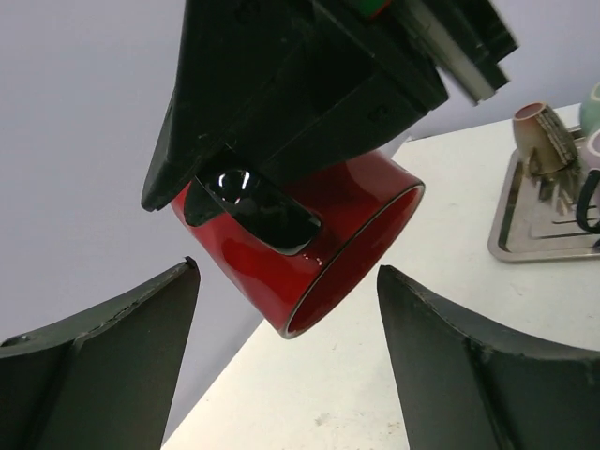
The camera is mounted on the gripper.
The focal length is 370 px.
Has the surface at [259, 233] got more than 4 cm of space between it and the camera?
Yes
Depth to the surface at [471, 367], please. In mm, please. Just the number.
67
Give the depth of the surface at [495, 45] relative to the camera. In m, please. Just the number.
0.088
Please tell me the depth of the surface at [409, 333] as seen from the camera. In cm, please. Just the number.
10.5
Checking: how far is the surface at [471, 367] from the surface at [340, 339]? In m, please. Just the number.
0.479
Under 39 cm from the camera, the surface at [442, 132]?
No
